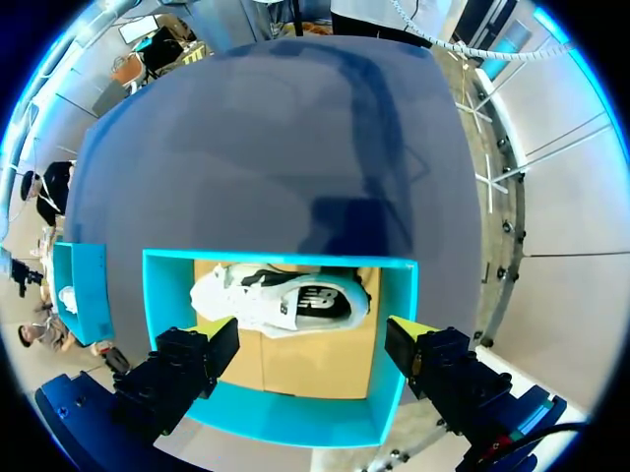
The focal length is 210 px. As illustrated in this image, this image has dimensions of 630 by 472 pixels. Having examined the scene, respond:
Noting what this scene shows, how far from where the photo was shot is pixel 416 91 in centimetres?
36.1

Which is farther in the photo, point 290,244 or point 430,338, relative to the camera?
point 290,244

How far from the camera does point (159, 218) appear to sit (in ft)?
1.27

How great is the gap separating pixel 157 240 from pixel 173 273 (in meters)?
0.15

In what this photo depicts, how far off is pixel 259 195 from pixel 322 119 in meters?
0.20

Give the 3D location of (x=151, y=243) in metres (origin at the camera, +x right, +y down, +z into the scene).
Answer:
(-0.386, 0.006, 0.385)

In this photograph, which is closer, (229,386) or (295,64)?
(229,386)

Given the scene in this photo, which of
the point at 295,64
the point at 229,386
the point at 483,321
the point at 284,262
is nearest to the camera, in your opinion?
the point at 284,262

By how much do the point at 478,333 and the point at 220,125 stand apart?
5.776ft

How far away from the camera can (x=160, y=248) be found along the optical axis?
382 millimetres

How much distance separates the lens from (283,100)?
0.38 meters

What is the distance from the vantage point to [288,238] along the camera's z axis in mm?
361

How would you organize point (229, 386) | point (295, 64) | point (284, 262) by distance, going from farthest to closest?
1. point (295, 64)
2. point (229, 386)
3. point (284, 262)

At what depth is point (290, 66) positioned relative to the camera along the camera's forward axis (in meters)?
0.39

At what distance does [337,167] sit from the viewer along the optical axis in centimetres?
36.3

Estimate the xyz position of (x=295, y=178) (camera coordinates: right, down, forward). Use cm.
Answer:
(-3.2, -11.4, 36.7)

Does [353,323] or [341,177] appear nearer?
[353,323]

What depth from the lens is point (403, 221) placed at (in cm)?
34.9

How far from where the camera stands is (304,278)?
10.35 inches

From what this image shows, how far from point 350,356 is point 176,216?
1.492 ft

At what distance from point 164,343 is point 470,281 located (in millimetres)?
467

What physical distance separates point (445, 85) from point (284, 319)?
66.2cm

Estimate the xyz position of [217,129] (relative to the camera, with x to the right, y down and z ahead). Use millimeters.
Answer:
(-219, -254, 388)
